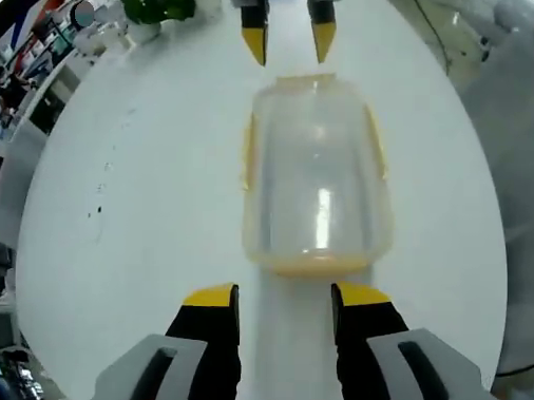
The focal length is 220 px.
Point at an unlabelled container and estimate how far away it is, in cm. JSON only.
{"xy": [318, 218], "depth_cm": 22.5}
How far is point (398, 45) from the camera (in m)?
0.334
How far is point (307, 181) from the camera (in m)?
0.245
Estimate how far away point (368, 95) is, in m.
0.286
